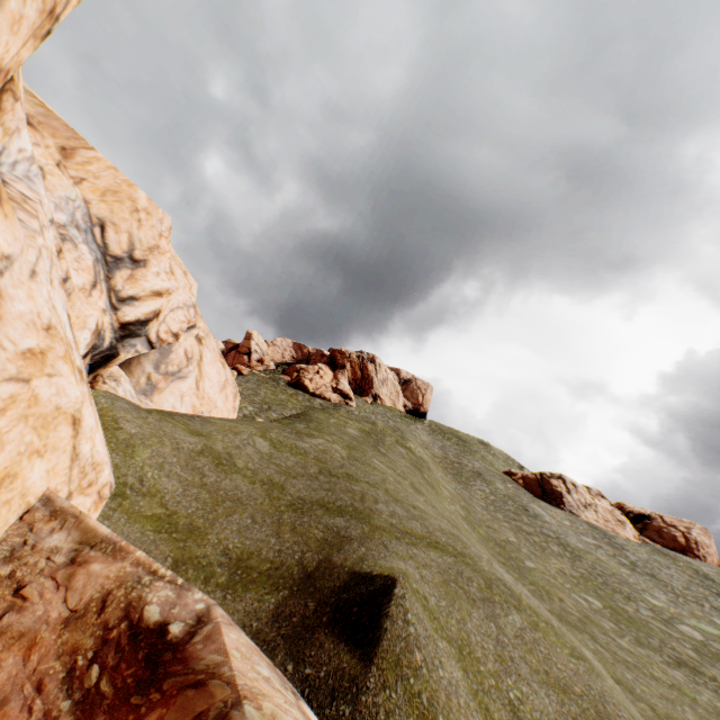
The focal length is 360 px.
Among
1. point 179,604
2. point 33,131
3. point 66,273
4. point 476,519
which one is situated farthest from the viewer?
point 476,519

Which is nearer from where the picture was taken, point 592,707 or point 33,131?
point 592,707

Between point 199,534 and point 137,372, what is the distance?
30.6ft

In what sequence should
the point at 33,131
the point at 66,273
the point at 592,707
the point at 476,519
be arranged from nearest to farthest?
1. the point at 592,707
2. the point at 66,273
3. the point at 33,131
4. the point at 476,519

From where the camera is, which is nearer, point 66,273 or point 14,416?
point 14,416

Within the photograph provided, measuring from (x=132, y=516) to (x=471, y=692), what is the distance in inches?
290

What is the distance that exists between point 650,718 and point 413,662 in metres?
11.4

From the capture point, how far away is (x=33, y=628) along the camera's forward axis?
13.4 ft

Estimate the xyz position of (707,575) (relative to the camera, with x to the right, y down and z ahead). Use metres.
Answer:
(33.77, 20.96, 35.03)

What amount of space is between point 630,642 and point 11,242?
25.5 metres

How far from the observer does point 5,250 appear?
4.70 metres

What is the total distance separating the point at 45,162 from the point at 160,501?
8973 millimetres

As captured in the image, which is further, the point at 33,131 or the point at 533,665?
the point at 33,131

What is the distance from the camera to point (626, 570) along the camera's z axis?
2886 centimetres

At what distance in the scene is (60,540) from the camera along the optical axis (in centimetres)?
516

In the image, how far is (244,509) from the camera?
9.68 meters

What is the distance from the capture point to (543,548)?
2667 cm

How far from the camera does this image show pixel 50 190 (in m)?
9.12

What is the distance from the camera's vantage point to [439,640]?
235 inches

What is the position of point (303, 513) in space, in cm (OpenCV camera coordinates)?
(-161, 434, 1017)

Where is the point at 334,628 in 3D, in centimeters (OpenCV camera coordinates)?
(-40, 426, 571)

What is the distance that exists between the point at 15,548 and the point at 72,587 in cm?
102

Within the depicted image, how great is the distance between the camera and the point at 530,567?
69.5 ft
